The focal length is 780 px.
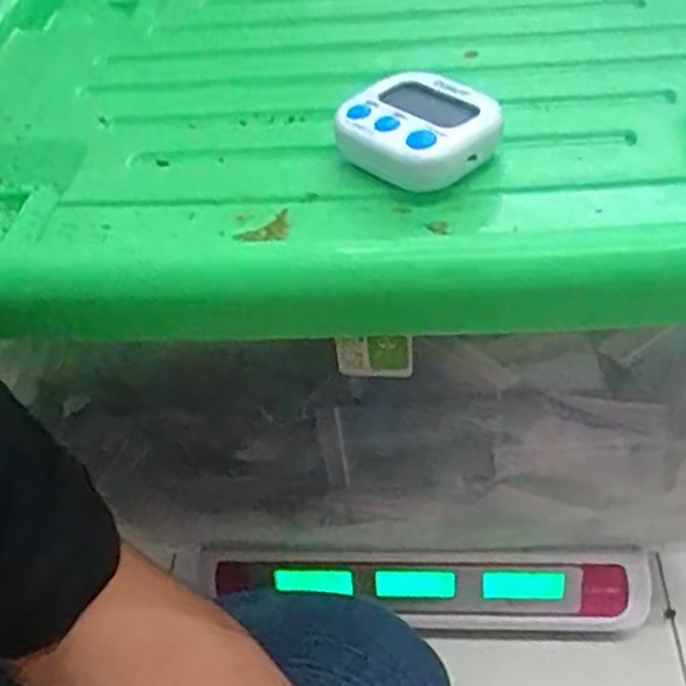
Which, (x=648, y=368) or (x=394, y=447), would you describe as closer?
(x=648, y=368)

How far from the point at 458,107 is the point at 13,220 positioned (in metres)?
0.226

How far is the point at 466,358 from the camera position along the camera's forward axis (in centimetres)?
36.4

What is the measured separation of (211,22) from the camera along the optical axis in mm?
505

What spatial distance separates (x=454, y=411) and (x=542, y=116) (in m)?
0.148

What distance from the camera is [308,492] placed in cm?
45.9

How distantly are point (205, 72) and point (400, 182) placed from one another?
0.180 m

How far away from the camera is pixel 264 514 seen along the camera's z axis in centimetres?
49.6

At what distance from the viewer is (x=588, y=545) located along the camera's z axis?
0.488m

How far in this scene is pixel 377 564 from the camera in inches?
21.13

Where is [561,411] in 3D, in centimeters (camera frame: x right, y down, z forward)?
(11.2, 3.6, 38.4)

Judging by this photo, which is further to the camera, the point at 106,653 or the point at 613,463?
the point at 613,463

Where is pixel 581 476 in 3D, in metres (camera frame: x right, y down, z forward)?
(0.136, 0.077, 0.424)

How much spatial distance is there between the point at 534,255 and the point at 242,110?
7.47 inches

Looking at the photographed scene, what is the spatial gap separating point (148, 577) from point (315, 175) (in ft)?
0.652

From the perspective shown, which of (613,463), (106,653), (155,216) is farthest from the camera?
(613,463)

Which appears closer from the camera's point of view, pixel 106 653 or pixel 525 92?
pixel 106 653

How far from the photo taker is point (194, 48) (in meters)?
0.490

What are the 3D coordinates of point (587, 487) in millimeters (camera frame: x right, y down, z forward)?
(142, 84, 431)

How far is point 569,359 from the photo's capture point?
0.351 meters

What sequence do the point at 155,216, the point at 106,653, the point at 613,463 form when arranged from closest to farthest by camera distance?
1. the point at 106,653
2. the point at 155,216
3. the point at 613,463

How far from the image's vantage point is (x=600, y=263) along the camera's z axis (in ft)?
0.982

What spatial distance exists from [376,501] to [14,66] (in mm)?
324
